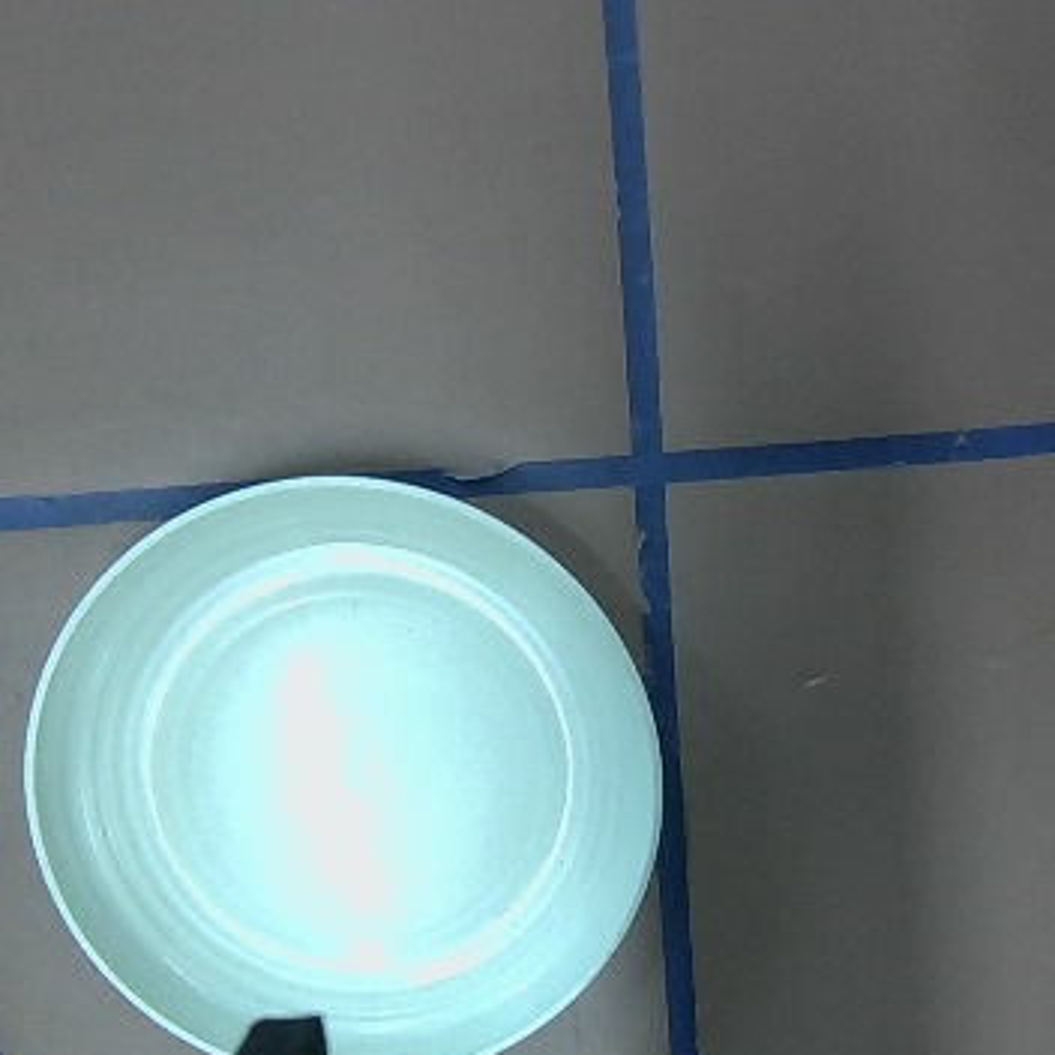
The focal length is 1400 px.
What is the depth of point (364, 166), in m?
0.418
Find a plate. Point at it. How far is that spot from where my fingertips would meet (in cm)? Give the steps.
Where the fingertips would meet: at (748, 1052), depth ≈ 15.9 cm
Plate: at (340, 744), depth ≈ 45.3 cm
Forward = object depth - fingertip depth = 45.3 - 15.9 = 29.4 cm
Right of the fingertips ≈ -11.1 cm
Down from the fingertips ≈ -2.8 cm
Total distance = √(forward² + right² + down²) = √(29.4² + (-11.1)² + (-2.8)²) = 31.6 cm
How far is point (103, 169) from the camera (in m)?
0.415
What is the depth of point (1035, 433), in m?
0.446
